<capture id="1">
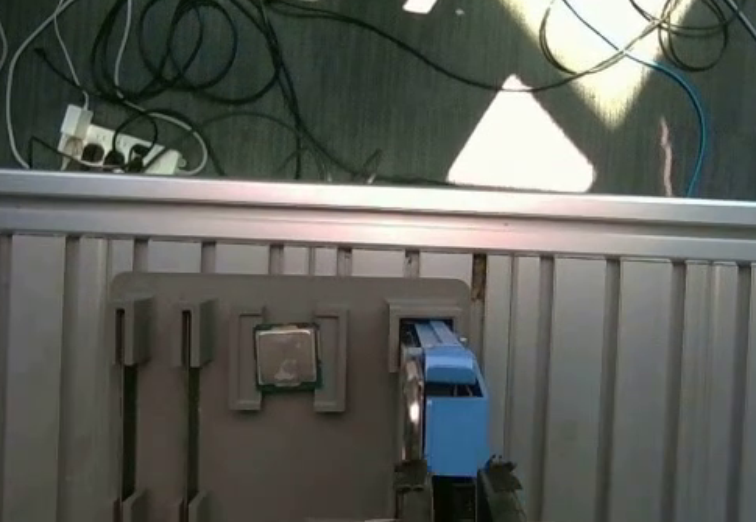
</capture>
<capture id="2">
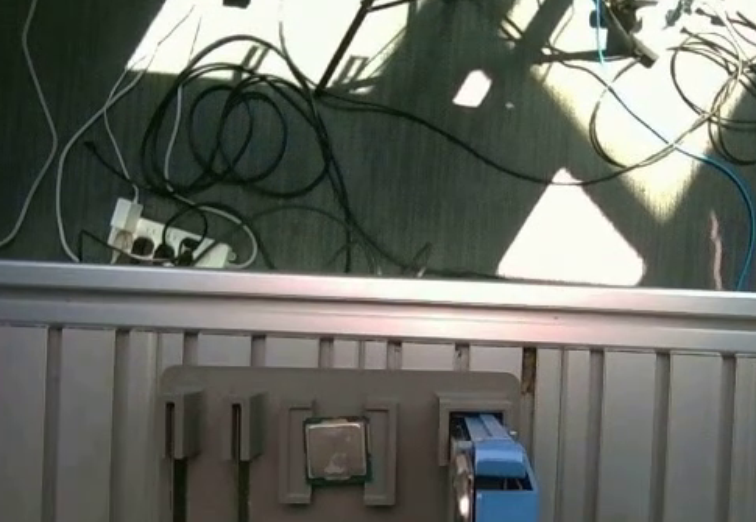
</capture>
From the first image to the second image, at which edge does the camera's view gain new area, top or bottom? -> top
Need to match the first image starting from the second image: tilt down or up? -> down
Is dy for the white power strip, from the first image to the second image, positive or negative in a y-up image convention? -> negative
